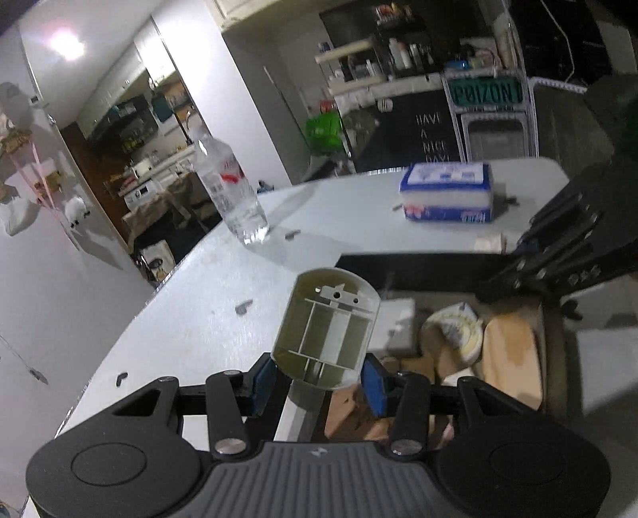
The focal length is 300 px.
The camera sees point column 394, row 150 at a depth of 145.6 cm.
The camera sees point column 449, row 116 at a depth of 115.8 cm.
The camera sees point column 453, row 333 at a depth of 21.2 cm.
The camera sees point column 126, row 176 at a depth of 237.5 cm.
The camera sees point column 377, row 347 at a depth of 21.9 cm.
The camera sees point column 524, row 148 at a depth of 104.4 cm.
